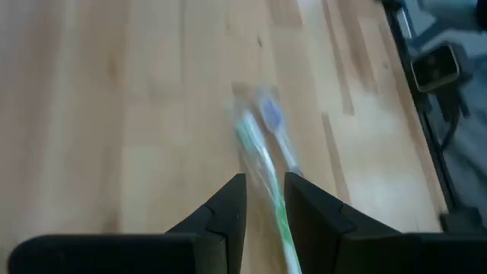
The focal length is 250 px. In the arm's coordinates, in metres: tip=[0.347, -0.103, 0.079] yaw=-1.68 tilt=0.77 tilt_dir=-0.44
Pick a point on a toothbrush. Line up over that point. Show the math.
Toothbrush: at (249, 133)
Where the gripper would land: (224, 204)
Offset right in the image: about 0.018 m
Offset up in the image: about 0.057 m
Image right, in the arm's axes = (cos(yaw), sin(yaw)) = (cos(-1.68), sin(-1.68)) = (-0.109, -0.994)
Image up, in the arm's axes = (-sin(yaw), cos(yaw)) = (0.994, -0.109)
Move = offset right * image right + offset up * image up = 0.018 * (-0.109, -0.994) + 0.057 * (0.994, -0.109) = (0.055, -0.024) m
Goal = tip + move = (0.347, -0.103) + (0.055, -0.024) = (0.402, -0.127) m
Distance to move = sqrt(0.055^2 + (-0.024)^2) = 0.060 m
Already lined up (within 0.02 m)? 0.060 >= 0.02, so no
